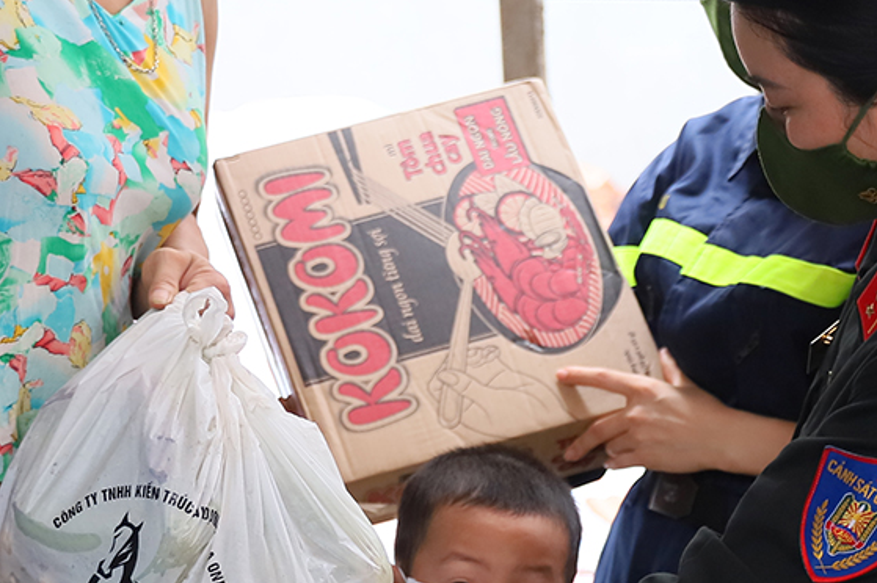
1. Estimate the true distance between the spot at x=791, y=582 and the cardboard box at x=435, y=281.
41.1 cm
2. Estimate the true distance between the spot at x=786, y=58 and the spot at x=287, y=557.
43.9 cm
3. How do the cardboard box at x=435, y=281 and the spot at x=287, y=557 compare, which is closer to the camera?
The spot at x=287, y=557 is nearer the lens.
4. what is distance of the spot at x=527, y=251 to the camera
It's about 192.5 cm away.
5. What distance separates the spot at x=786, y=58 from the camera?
Looks like 161.1 cm.
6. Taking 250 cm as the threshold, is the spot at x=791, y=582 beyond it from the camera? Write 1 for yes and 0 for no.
0
